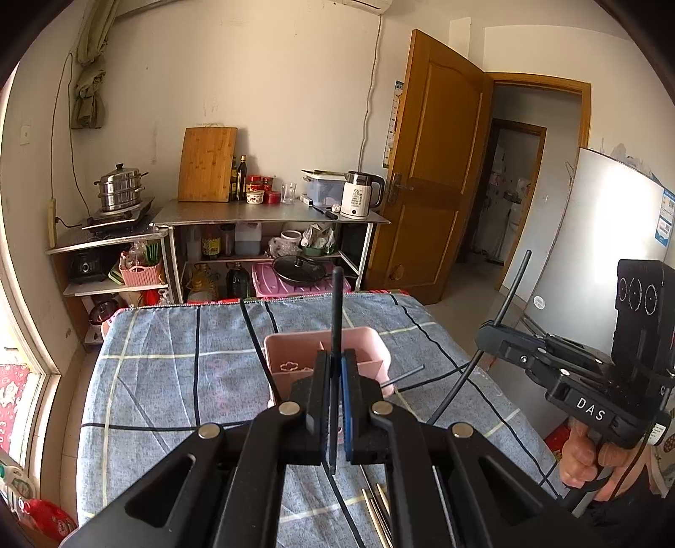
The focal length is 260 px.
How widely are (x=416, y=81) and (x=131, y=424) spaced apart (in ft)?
5.706

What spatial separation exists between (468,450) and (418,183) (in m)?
1.581

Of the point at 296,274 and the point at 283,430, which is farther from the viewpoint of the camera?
the point at 296,274

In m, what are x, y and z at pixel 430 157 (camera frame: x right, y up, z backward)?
(0.583, 0.794, -1.337)

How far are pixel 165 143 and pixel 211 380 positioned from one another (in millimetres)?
1399

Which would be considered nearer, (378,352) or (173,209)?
(378,352)

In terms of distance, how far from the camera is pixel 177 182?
120.2 cm

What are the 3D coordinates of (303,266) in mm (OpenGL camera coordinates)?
(-162, 130, -1406)

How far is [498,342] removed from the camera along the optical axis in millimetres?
143

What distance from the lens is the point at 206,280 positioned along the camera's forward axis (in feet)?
4.638

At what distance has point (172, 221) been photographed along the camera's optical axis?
94.2cm

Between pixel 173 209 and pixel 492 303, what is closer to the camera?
pixel 173 209

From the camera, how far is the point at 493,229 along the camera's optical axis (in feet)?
10.628

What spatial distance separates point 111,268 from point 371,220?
4.530 ft

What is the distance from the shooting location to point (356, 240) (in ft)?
5.167

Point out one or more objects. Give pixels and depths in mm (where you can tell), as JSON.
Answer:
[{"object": "steel shelf table", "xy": [270, 210], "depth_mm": 1239}, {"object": "pink divided utensil caddy", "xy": [371, 358], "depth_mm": 342}, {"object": "black chopstick", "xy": [336, 312], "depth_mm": 114}, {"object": "kettle", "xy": [358, 194], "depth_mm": 1210}, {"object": "white fridge", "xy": [599, 236]}, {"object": "wooden door", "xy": [430, 168], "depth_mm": 1377}]

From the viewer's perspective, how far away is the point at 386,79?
128.2 centimetres

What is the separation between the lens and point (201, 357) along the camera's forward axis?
411mm
